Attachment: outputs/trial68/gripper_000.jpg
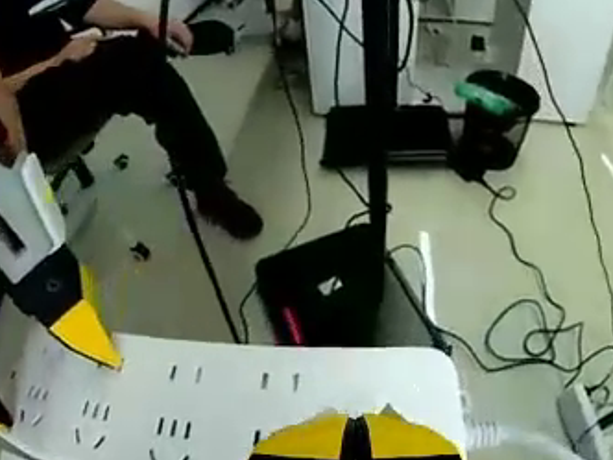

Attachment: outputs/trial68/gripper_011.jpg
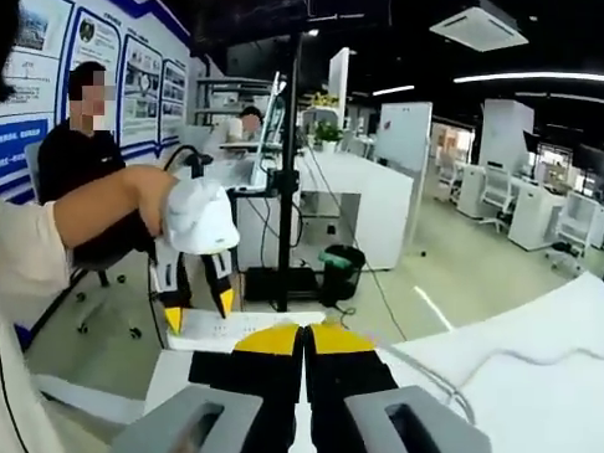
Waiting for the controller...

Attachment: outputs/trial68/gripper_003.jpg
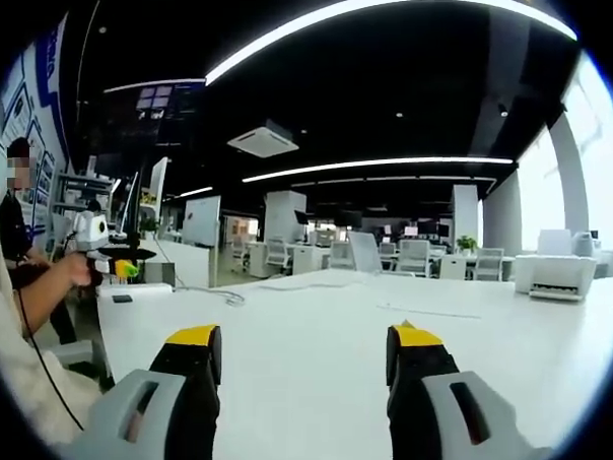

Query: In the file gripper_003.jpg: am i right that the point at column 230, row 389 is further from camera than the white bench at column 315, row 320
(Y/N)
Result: N
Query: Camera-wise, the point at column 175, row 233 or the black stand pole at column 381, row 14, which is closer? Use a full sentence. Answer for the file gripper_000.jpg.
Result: Between the point at column 175, row 233 and the black stand pole at column 381, row 14, the lens is nearest to the black stand pole at column 381, row 14.
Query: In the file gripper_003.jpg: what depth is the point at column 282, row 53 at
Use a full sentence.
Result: By my estimate, the point at column 282, row 53 is 1.682 metres from the camera.
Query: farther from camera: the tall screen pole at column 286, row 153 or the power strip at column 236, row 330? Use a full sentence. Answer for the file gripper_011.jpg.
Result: Between the tall screen pole at column 286, row 153 and the power strip at column 236, row 330, the greater distance from the camera belongs to the tall screen pole.
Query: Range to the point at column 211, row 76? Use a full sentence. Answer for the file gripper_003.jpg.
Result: The range from the camera to the point at column 211, row 76 is 1.702 metres.
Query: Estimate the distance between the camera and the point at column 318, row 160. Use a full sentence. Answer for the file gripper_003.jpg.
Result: The point at column 318, row 160 appears at a camera distance of 4.406 metres.
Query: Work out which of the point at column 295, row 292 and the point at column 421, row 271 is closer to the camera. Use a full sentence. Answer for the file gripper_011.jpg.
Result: Of the point at column 295, row 292 and the point at column 421, row 271, the one in front from the camera's view is the point at column 295, row 292.
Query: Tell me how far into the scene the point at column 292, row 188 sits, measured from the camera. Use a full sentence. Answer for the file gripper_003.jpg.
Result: The point at column 292, row 188 appears at a camera distance of 5.079 metres.
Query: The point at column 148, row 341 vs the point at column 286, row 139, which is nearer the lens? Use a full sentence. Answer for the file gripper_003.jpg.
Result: The point at column 148, row 341 and the point at column 286, row 139 differ in depth, and the closer of them is the point at column 148, row 341.
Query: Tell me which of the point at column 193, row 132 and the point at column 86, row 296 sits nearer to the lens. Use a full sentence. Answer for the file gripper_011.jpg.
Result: Of the point at column 86, row 296 and the point at column 193, row 132, the one nearer the lens is the point at column 86, row 296.
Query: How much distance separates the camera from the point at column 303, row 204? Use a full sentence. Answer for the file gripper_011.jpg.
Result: The depth of the point at column 303, row 204 is 2.650 metres.
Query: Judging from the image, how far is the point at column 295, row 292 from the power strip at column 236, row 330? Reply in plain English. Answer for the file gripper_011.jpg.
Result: Straight-line distance, the point at column 295, row 292 to the power strip at column 236, row 330: 1.294 metres.
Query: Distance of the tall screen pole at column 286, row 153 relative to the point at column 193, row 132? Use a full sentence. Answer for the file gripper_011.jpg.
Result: The point at column 193, row 132 and the tall screen pole at column 286, row 153 are 2.380 metres apart.
